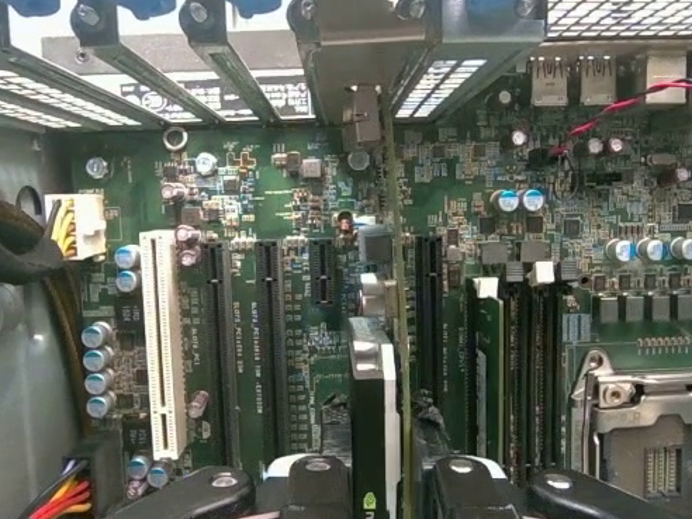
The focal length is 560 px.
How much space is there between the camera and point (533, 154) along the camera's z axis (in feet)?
0.678

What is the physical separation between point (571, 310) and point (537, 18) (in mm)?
143

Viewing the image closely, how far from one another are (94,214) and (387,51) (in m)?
0.139

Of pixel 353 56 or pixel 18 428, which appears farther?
pixel 18 428

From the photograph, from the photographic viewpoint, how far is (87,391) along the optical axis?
214 mm

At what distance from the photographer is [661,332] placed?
22.0cm

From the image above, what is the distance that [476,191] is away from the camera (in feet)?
0.702

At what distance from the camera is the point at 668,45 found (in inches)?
7.04

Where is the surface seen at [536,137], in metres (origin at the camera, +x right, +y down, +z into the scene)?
(0.073, -0.047, 0.211)

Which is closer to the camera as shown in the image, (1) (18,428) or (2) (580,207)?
(1) (18,428)

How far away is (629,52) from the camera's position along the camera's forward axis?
185mm

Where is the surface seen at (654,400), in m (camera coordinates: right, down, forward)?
(0.123, 0.056, 0.219)

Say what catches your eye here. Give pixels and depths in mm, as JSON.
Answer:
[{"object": "green motherboard", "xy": [691, 187], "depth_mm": 215}, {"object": "processor socket", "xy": [661, 435], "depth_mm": 222}, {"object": "gpu", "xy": [373, 400], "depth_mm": 115}]

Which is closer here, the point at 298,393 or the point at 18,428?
the point at 18,428

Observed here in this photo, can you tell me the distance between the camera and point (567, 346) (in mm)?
220

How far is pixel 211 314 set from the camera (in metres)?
0.215

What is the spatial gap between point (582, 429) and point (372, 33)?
0.560ft

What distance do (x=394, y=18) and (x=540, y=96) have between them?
0.369 feet
